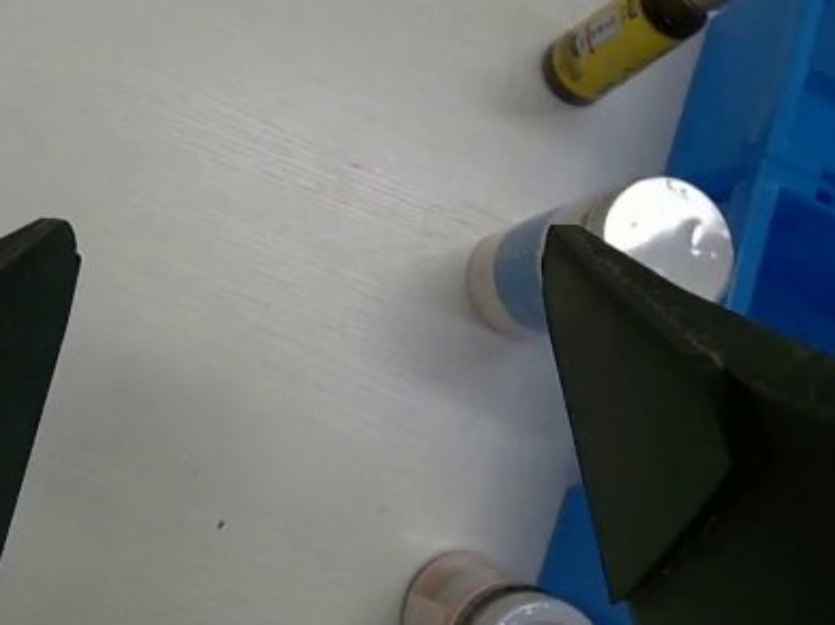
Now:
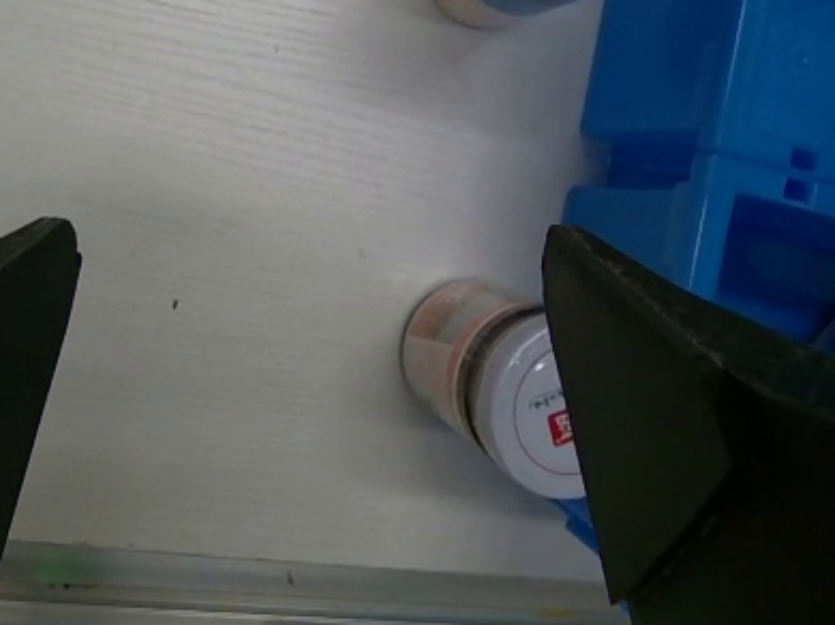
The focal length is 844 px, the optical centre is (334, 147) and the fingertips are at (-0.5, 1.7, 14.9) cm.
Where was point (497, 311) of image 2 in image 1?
[490, 583]
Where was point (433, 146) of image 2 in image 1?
[457, 427]
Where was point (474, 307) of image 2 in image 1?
[471, 577]
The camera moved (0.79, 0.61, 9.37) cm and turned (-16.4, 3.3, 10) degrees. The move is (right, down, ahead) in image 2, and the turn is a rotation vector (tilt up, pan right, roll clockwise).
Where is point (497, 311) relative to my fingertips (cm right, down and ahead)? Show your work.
Match in image 1: (490, 583)
Lens distortion: small, but the parallax is too slight for a reliable depth
Depth: about 30.9 cm
Right of the camera = (x - centre x) * depth / focal length = (497 - 334) * 30.9 / 844 = 6.0 cm
Down from the camera = (y - centre y) * depth / focal length = (311 - 147) * 30.9 / 844 = 6.0 cm
Offset = (right, down, depth) - fingertips = (6.0, 6.0, 30.9) - (-0.5, 1.7, 14.9) = (6.5, 4.3, 16.0) cm
Between the fingers? no
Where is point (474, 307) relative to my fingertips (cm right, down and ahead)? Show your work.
Match in image 1: (471, 577)
Lens distortion: small, but the parallax is too slight for a reliable depth
Depth: about 32.2 cm
Right of the camera = (x - centre x) * depth / focal length = (474 - 334) * 32.2 / 844 = 5.3 cm
Down from the camera = (y - centre y) * depth / focal length = (307 - 147) * 32.2 / 844 = 6.1 cm
Offset = (right, down, depth) - fingertips = (5.3, 6.1, 32.2) - (-0.5, 1.7, 14.9) = (5.8, 4.4, 17.3) cm
Between the fingers? no
